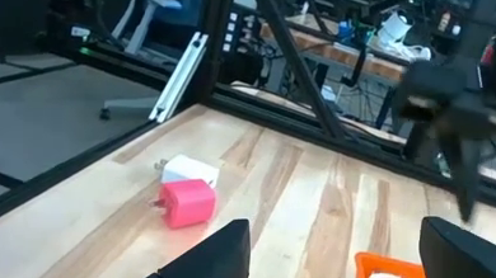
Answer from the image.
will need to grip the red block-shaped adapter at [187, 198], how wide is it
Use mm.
I'd say 45 millimeters.
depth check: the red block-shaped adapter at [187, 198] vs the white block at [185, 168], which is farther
The white block is the farther one.
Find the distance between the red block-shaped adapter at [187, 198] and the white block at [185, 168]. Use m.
approx 0.07 meters
